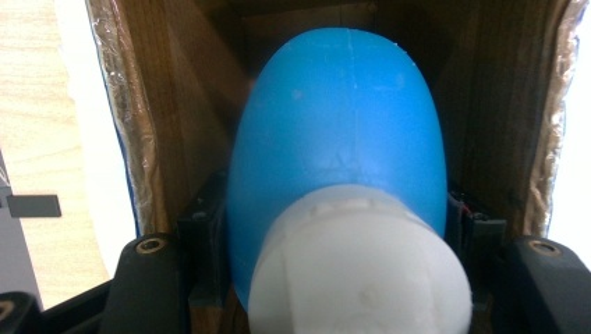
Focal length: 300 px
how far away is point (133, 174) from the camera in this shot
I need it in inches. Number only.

2.8

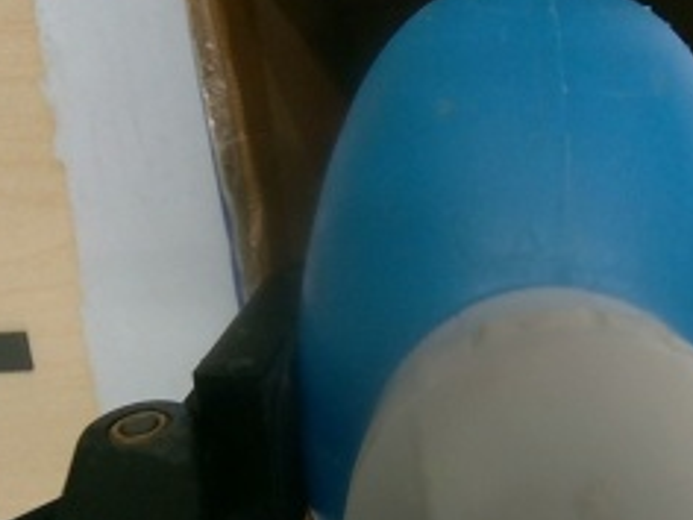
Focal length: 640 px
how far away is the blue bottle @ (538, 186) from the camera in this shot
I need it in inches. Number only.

2.6

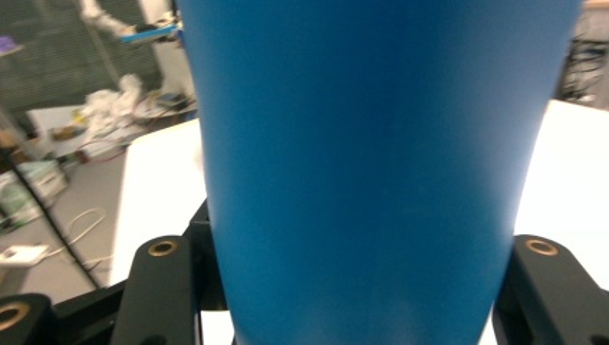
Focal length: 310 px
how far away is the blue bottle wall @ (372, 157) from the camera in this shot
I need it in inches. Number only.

1.7

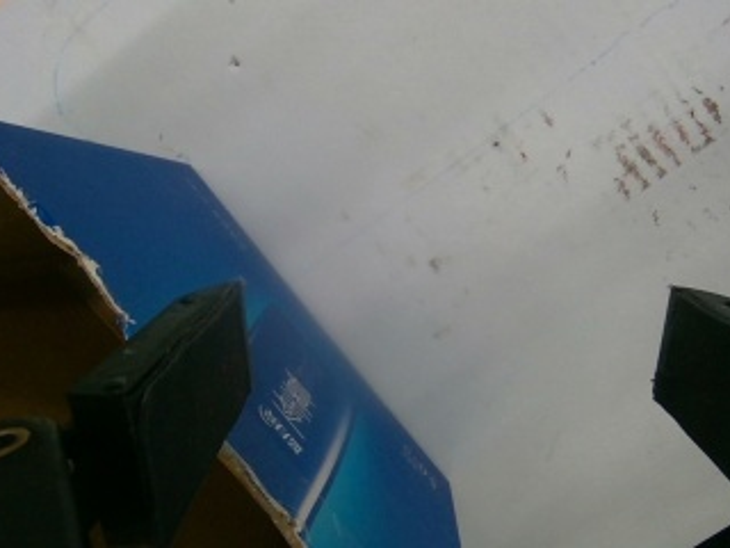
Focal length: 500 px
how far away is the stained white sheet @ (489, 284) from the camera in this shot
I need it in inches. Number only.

11.3

